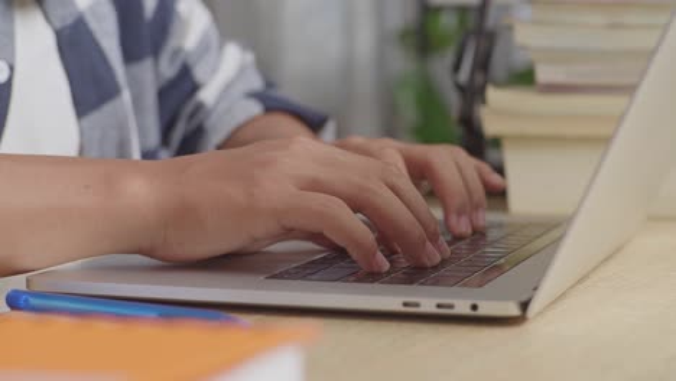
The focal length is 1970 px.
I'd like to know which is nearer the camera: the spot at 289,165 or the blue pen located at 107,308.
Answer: the blue pen located at 107,308
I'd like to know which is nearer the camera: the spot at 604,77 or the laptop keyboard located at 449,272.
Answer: the laptop keyboard located at 449,272
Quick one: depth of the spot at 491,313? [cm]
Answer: ~86.7 cm
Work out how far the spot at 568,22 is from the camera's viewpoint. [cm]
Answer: ~137.2 cm
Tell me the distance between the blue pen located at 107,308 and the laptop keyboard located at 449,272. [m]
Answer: ~0.209 m
